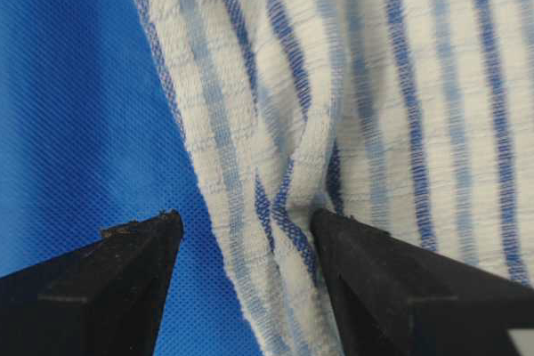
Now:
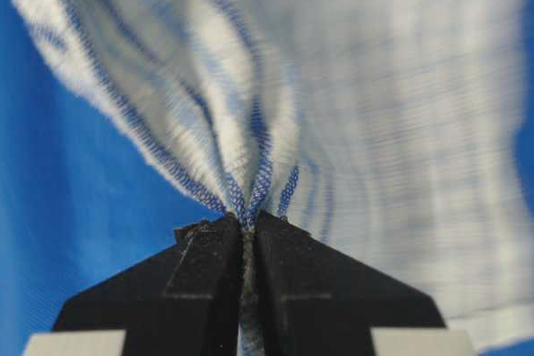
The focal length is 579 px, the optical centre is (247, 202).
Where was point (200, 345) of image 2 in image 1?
on the gripper
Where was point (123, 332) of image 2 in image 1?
on the gripper
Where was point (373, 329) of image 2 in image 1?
on the gripper
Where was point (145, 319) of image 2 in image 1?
on the gripper
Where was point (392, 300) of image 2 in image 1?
on the gripper
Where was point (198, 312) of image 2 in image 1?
on the gripper
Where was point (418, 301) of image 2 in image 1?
on the gripper
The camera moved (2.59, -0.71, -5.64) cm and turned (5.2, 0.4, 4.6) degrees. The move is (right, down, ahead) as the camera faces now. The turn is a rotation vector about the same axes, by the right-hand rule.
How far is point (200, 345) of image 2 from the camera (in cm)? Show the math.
Same point in image 1: it moves with the camera, so can't triangulate
Depth by eye ≈ 7.8 cm
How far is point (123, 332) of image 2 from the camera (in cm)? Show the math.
Same point in image 1: it moves with the camera, so can't triangulate
Depth by eye ≈ 7.8 cm
